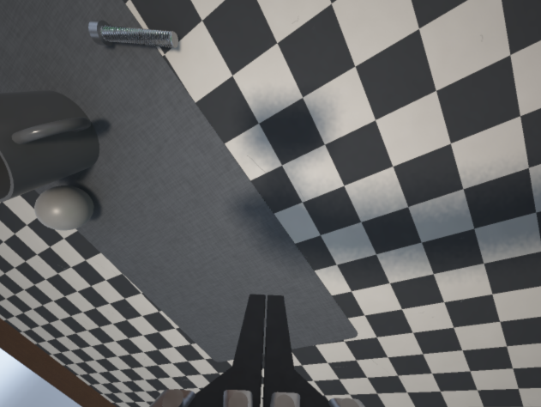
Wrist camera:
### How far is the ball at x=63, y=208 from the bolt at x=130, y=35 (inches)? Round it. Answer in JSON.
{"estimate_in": 8}

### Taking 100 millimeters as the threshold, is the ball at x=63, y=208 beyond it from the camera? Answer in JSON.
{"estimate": true}

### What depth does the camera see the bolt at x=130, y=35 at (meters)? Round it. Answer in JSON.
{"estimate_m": 0.20}

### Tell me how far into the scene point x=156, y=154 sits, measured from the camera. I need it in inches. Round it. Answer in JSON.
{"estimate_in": 11}

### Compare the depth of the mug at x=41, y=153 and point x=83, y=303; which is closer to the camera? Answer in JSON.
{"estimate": "mug at x=41, y=153"}

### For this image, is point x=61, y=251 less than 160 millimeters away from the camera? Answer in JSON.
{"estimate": false}

